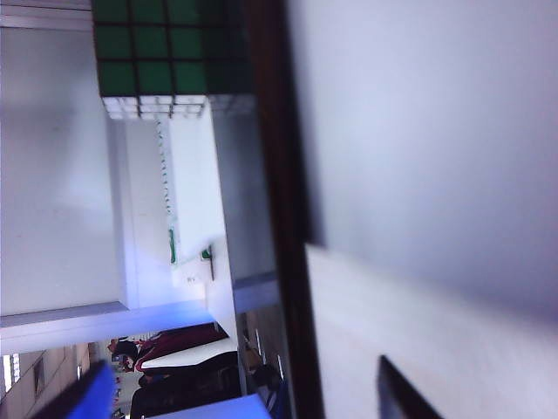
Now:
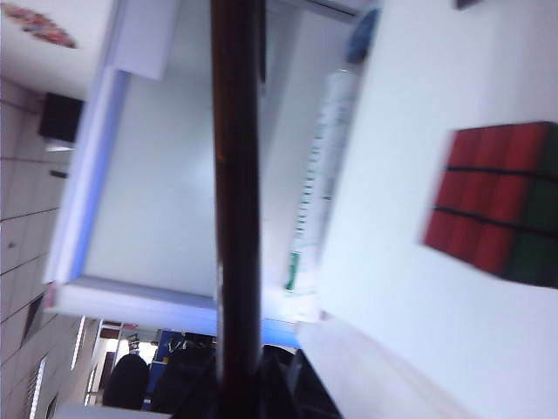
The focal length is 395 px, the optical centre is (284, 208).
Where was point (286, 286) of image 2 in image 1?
[171, 261]
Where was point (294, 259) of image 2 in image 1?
[171, 235]
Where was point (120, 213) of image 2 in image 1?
[2, 251]
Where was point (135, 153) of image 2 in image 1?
[0, 191]
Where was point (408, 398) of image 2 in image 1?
hidden
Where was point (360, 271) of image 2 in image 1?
[191, 207]
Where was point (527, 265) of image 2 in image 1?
[113, 88]
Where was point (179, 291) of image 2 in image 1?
[84, 306]
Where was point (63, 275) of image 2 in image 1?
out of view
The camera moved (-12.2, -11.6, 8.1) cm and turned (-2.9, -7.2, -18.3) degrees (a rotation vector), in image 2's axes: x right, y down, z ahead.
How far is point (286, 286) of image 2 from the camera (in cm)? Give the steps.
Same point in image 1: (171, 261)
Lens distortion: small
Corrected for the turn = (171, 261) rotated by (2.9, 7.2, 18.3) degrees = (215, 211)
Parallax in y = 211 - 286 = -75 px
Pixels from centre = 211 - 208 = 3 px
Depth = (focal length · move down - pixels from centre · move ahead) / parallax = (395 · (-11.6) - 3 · 8.1) / (-75) = (-4582 - 24.3) / (-75) = -4606.3 / (-75) = 61.4 cm
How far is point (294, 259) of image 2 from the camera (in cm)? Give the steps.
Same point in image 1: (171, 235)
Lens distortion: small
Corrected for the turn = (171, 235) rotated by (2.9, 7.2, 18.3) degrees = (223, 187)
Parallax in y = 187 - 259 = -72 px
Pixels from centre = 187 - 208 = -21 px
Depth = (focal length · move down - pixels from centre · move ahead) / parallax = (395 · (-11.6) - (-21) · 8.1) / (-72) = (-4582 - (-170.1)) / (-72) = -4411.9 / (-72) = 61.3 cm
